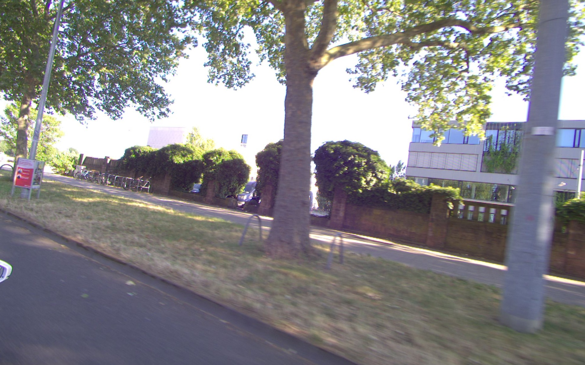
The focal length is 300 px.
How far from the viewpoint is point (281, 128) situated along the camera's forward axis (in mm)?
6689

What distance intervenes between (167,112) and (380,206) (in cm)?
1371

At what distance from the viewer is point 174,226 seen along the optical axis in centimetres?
867

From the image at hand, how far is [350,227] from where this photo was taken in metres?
15.3

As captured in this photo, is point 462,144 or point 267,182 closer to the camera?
point 267,182

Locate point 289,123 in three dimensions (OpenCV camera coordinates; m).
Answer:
(-0.09, -1.44, 6.73)

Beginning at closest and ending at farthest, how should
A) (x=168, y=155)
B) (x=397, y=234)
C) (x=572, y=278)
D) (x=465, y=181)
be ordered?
(x=572, y=278)
(x=397, y=234)
(x=168, y=155)
(x=465, y=181)

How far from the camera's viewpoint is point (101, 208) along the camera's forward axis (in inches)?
389

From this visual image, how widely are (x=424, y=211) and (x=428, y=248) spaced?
5.07ft

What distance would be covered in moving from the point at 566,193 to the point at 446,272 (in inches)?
1658

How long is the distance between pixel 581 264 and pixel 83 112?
26533 millimetres

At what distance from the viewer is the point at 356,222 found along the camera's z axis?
1512cm

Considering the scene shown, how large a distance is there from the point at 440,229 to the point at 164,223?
11.1m

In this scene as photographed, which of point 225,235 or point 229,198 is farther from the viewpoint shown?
point 229,198

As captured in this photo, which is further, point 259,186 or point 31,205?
point 259,186

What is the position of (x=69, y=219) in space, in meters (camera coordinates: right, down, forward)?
(-5.27, 0.66, 7.05)

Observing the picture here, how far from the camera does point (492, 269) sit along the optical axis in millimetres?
9750

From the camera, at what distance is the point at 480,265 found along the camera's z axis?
400 inches

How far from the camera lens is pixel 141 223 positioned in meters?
8.21

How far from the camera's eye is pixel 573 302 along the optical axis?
678cm

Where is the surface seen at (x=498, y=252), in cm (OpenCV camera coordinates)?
(818, 237, 1205)

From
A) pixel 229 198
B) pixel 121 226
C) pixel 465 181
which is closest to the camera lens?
pixel 121 226

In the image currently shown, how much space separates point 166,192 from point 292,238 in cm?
1912
